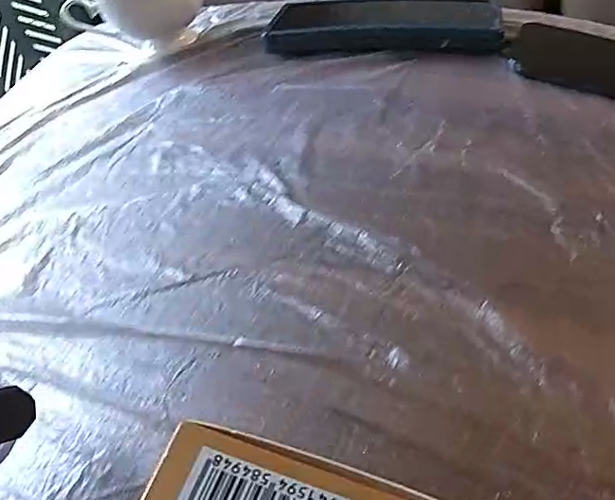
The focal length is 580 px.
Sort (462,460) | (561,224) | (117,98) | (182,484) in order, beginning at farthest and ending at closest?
(117,98), (561,224), (462,460), (182,484)

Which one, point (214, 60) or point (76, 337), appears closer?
point (76, 337)

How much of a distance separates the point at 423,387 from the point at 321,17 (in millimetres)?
280

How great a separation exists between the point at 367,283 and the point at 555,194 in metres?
0.098

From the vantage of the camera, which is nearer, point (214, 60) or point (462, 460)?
point (462, 460)

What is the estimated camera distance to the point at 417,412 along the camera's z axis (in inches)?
7.32

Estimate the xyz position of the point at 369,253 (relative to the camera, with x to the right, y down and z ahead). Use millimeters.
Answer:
(25, 1, 239)

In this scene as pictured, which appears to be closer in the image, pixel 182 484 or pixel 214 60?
pixel 182 484

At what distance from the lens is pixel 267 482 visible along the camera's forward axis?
0.094 metres

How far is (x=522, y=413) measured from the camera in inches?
7.00

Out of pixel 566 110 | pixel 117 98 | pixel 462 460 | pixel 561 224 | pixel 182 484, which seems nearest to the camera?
pixel 182 484

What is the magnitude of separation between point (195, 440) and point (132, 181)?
9.36 inches

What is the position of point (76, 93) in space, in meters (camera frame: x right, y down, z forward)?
(-0.174, -0.129, 0.420)

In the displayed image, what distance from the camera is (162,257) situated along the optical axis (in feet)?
0.865

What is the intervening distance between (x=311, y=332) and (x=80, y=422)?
9.8 centimetres

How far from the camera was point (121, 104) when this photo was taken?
0.383 meters

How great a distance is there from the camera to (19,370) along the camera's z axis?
0.236m

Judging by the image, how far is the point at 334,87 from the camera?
33.8 centimetres

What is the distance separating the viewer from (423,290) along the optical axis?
0.221 meters

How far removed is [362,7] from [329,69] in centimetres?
6.8

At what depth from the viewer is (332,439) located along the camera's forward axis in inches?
7.29

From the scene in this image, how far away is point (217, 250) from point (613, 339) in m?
0.168

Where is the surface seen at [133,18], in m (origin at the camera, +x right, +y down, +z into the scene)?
(-0.121, -0.174, 0.391)
